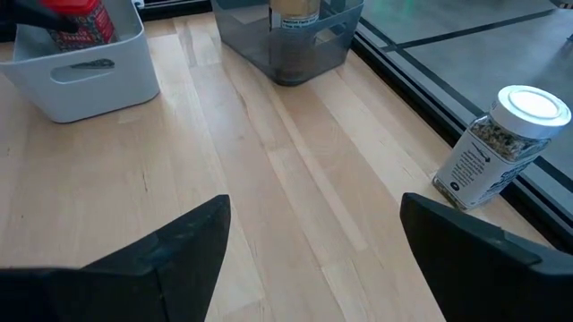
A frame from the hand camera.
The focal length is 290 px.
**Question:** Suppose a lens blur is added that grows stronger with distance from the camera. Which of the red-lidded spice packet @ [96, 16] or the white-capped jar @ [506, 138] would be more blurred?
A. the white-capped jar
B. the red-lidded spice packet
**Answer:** B.

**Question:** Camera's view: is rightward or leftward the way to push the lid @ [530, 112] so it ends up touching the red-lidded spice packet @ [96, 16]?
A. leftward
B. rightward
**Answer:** A.

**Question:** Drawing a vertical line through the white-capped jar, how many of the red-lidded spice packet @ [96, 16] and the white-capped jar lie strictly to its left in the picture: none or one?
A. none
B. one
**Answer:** B.

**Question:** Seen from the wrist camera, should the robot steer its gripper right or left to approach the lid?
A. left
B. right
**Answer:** B.

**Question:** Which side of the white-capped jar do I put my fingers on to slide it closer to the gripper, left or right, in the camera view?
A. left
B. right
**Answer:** B.

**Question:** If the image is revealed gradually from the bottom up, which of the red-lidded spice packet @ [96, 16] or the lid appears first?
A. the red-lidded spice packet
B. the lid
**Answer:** B.

